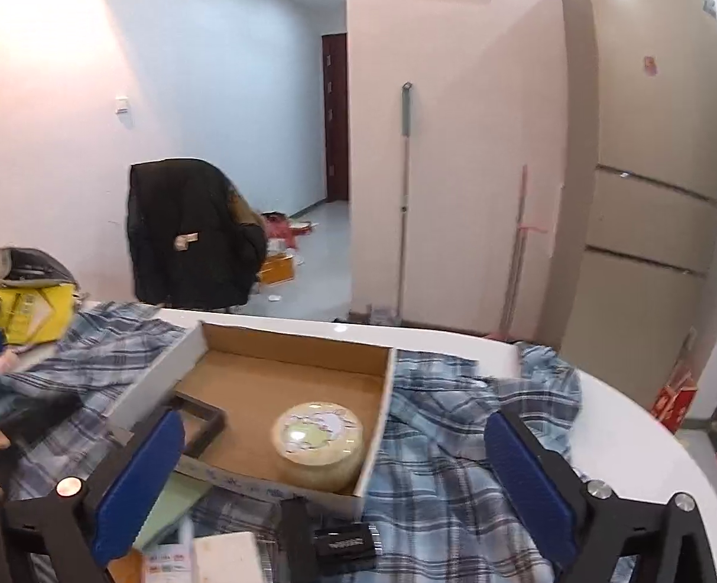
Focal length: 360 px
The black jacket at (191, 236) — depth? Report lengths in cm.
Maybe 138.4 centimetres.

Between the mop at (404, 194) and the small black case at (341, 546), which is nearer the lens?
The small black case, by the look of it.

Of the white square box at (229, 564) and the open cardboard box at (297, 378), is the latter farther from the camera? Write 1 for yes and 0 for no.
1

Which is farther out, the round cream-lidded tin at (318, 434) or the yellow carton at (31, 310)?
The yellow carton, I'd say.

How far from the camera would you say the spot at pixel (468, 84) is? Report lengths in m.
The spot at pixel (468, 84) sits about 1.288 metres away.

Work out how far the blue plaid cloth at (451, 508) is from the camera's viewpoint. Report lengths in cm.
Maybe 24.8 centimetres.

